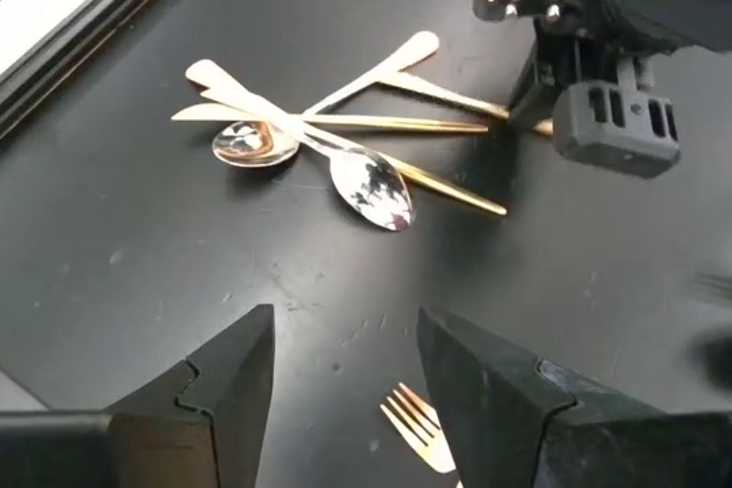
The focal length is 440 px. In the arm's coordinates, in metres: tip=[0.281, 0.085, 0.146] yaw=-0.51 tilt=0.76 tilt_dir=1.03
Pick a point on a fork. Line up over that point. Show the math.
Fork: pixel (419, 427)
Going straight down, the gripper lands at: (320, 390)
Error right in the image ≈ 0.054 m
Error up in the image ≈ -0.020 m
Image right, in the arm's axes = (cos(yaw), sin(yaw)) = (cos(-0.51), sin(-0.51)) = (0.873, -0.488)
Image up, in the arm's axes = (-sin(yaw), cos(yaw)) = (0.488, 0.873)
Move = error right · image right + error up · image up = 0.054 · (0.873, -0.488) + (-0.020) · (0.488, 0.873) = (0.037, -0.044) m
Goal = tip + move = (0.281, 0.085) + (0.037, -0.044) = (0.318, 0.041) m
Length of the move = √(0.037² + (-0.044)²) = 0.057 m
Already lined up (within 0.02 m)? 0.057 ≥ 0.02, so no
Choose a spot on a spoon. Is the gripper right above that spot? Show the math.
Spoon: pixel (365, 176)
Going straight down, the gripper lands at: (320, 390)
Error right in the image ≈ 0.030 m
Error up in the image ≈ 0.133 m
Image right, in the arm's axes = (cos(yaw), sin(yaw)) = (cos(-0.51), sin(-0.51)) = (0.873, -0.488)
Image up, in the arm's axes = (-sin(yaw), cos(yaw)) = (0.488, 0.873)
Move = error right · image right + error up · image up = 0.030 · (0.873, -0.488) + 0.133 · (0.488, 0.873) = (0.091, 0.101) m
Goal = tip + move = (0.281, 0.085) + (0.091, 0.101) = (0.372, 0.186) m
Length of the move = √(0.091² + 0.101²) = 0.136 m
Lined up (within 0.02 m)? 0.136 ≥ 0.02, so no
